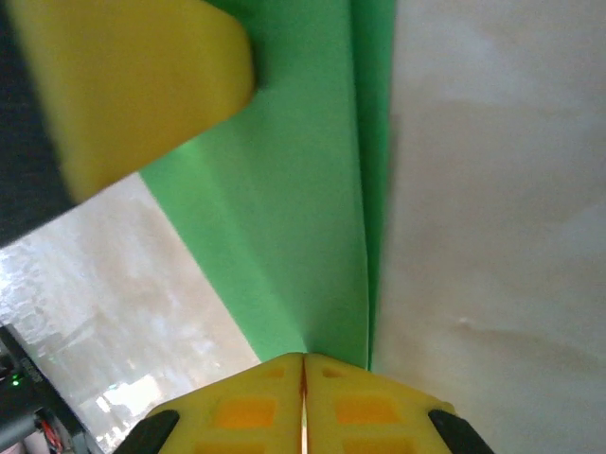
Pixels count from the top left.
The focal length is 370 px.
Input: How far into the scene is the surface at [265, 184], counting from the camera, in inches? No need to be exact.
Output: ~3 inches
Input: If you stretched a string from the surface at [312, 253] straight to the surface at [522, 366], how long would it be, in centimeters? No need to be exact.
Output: ~4 centimeters
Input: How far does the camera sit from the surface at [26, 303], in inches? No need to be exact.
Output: ~12 inches
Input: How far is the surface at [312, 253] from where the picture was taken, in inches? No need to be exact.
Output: ~3 inches
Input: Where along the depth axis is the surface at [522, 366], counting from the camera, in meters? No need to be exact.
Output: ~0.06 meters
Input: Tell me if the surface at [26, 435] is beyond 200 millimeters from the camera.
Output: yep
